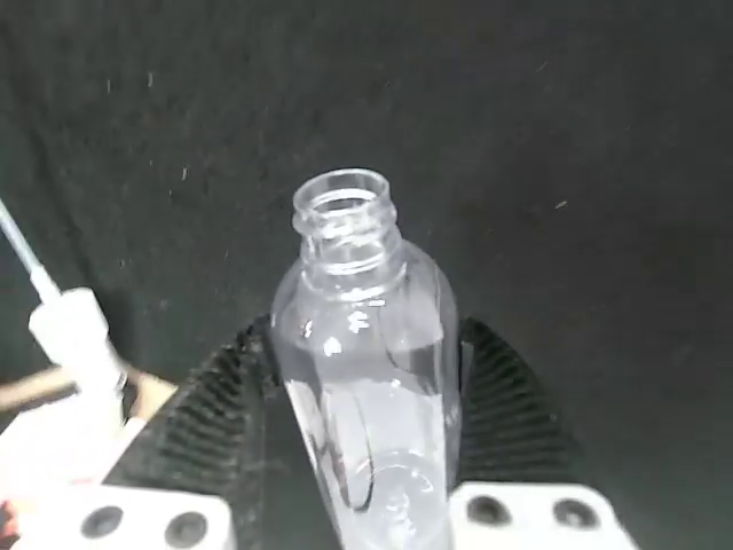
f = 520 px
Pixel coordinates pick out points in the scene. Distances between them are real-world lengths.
Euclidean distance the point at x=231, y=301 to the point at x=403, y=346 ... 107 mm
Euclidean distance the point at x=178, y=36 to the point at x=665, y=20 ... 155 mm
Euclidean distance the point at x=223, y=197 to the point at x=269, y=75 ... 46 mm
the point at x=403, y=346 z distance from camera ... 118 mm
the point at x=178, y=36 vs the point at x=231, y=301 closest ... the point at x=178, y=36
measured depth of the point at x=269, y=75 ... 172 mm
